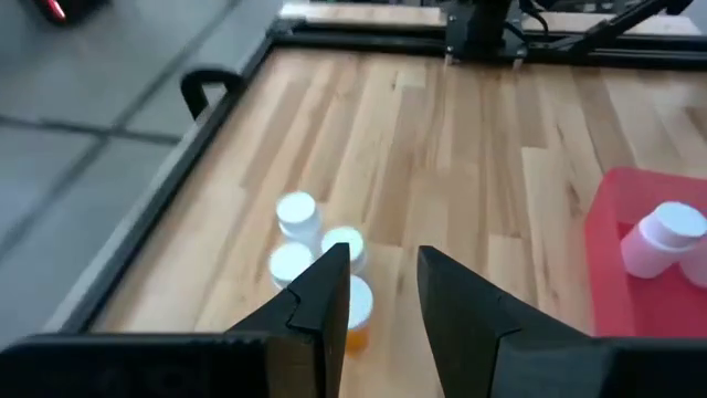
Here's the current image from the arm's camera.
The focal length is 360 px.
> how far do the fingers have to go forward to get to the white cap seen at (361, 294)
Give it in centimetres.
13.9 centimetres
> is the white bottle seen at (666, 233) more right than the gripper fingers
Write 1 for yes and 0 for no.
1
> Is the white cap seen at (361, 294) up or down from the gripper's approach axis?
down
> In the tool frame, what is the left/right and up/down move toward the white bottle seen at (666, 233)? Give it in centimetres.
25.1 centimetres to the right, then 7.1 centimetres down
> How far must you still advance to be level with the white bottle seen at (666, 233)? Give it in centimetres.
17.5 centimetres
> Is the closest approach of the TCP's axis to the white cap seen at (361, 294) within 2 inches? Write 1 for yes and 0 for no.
0
